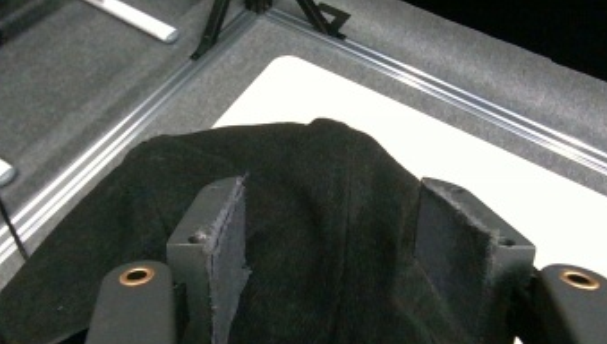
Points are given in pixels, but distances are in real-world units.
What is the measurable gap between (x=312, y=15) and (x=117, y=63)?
75.4 cm

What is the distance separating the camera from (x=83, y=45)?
1482 millimetres

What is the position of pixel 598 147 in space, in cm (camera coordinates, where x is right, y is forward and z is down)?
(95.8, 126.7, -7.8)

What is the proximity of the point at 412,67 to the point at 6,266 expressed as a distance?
1.421 m

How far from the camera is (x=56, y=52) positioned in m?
1.458

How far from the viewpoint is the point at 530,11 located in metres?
1.218

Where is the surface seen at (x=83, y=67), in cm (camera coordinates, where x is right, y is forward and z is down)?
(-81.2, 142.3, -38.6)

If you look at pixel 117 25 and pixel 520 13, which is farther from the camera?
pixel 117 25

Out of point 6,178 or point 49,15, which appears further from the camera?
point 49,15

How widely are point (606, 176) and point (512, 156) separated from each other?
1048 mm

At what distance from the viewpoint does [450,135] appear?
467mm

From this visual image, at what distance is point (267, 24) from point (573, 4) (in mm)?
1022

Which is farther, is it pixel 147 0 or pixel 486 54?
pixel 147 0

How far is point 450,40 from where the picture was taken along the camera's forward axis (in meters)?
1.507

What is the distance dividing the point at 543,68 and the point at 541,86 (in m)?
0.092

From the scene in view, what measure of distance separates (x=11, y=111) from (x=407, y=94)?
136.4 centimetres

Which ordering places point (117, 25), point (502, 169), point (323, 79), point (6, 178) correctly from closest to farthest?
point (502, 169) < point (323, 79) < point (6, 178) < point (117, 25)

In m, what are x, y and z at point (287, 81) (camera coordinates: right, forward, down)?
(-0.021, 0.497, -0.114)

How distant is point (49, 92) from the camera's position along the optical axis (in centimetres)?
135.6

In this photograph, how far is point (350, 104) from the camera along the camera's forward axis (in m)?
0.484

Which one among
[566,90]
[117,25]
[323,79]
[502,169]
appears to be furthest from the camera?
[117,25]

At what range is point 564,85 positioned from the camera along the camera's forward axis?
1.400 m

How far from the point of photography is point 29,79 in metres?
1.383
